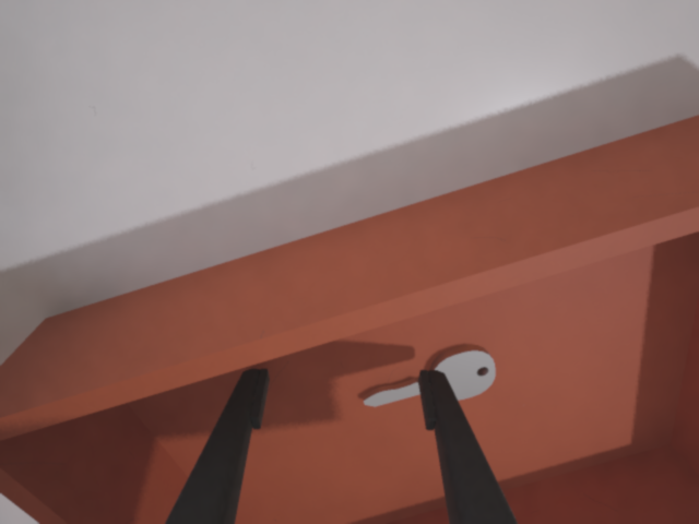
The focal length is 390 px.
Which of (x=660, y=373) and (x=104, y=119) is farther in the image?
(x=660, y=373)

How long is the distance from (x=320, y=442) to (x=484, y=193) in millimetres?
103

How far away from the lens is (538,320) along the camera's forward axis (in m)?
0.125

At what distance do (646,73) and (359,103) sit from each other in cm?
7.0

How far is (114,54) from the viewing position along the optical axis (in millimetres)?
82

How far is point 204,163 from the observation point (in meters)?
0.094

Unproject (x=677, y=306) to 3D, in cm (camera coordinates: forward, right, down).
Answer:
(12.9, 10.8, 1.4)

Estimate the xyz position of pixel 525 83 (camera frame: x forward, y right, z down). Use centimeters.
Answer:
(9.4, 4.2, -4.2)

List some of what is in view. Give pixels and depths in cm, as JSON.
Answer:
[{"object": "key", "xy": [457, 370], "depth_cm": 12.8}, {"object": "tray", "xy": [335, 457], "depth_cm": 14.7}]

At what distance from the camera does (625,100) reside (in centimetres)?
9.8

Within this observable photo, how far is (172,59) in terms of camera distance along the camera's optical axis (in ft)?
0.274

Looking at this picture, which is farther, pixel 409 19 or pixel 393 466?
pixel 393 466

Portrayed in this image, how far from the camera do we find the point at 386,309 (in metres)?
0.073

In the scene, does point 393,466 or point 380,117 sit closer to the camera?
point 380,117

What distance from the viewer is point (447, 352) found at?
0.415 ft

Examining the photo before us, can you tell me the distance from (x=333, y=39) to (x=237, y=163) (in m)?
0.035

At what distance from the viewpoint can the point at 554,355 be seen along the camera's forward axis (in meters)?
0.134

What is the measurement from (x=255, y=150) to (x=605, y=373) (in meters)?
0.140
